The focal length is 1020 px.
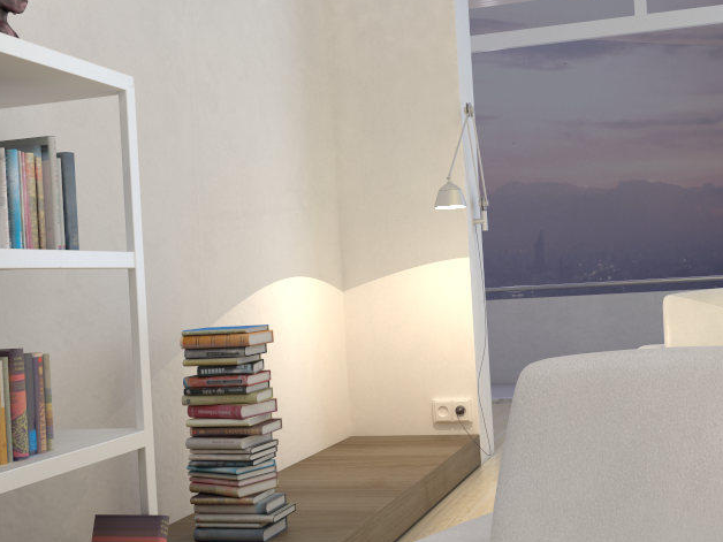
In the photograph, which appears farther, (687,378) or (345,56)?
(345,56)

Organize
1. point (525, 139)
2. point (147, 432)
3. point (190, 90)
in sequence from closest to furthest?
1. point (147, 432)
2. point (190, 90)
3. point (525, 139)

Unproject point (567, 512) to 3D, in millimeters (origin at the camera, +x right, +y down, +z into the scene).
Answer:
(283, 333, 1394)

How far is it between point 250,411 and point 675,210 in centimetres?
1130

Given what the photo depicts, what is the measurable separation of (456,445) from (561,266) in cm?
827

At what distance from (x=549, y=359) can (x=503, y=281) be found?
36.6ft

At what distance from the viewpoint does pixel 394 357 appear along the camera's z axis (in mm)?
5439

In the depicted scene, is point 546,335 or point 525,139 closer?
point 546,335

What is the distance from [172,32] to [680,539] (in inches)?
122

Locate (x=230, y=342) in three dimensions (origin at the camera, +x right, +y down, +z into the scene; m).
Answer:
(-0.42, 0.23, 3.33)

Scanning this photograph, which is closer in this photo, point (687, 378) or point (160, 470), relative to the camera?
point (687, 378)

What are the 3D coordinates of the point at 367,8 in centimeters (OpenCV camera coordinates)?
(4, -141, 548)

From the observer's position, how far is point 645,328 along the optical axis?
8.59 m

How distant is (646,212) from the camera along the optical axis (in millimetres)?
13436

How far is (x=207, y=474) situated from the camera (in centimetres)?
340

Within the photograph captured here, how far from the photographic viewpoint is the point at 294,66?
5.05m

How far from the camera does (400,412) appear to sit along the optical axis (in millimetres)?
5432

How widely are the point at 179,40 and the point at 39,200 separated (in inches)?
66.2

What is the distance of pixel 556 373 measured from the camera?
4.94 ft

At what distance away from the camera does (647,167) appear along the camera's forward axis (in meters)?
13.5

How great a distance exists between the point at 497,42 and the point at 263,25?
3536 mm

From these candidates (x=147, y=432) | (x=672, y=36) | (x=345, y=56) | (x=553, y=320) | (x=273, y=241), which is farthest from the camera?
(x=672, y=36)

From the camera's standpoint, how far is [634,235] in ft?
43.8
